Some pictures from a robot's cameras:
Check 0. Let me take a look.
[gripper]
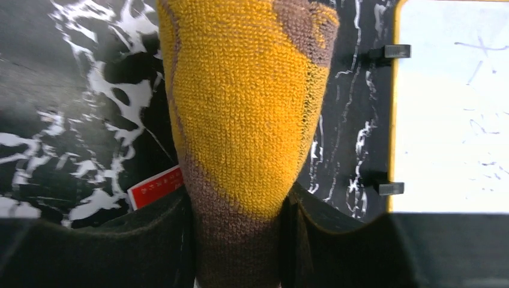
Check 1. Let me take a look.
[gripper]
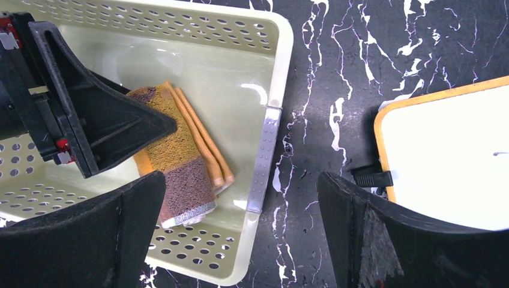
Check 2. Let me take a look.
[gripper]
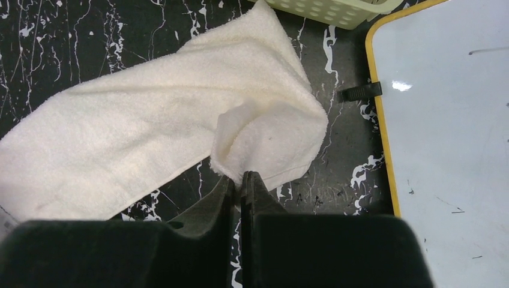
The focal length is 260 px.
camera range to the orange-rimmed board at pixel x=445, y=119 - 0.224 metres.
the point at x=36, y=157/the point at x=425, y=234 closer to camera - The point at x=425, y=234.
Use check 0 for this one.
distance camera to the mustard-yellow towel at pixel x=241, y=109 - 0.085 metres.
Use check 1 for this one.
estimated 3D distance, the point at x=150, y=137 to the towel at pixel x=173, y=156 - 0.027 metres.
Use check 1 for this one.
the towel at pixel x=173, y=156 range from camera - 0.235 metres.
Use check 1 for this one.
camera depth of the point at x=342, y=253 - 0.112 metres.
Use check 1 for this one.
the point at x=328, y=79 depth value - 0.257 metres.
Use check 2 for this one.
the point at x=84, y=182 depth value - 0.314 metres.
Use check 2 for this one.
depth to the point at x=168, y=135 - 0.296 metres.
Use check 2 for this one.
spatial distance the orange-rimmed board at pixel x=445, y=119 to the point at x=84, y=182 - 0.390 metres.
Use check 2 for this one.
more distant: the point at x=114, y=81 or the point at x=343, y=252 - The point at x=114, y=81.
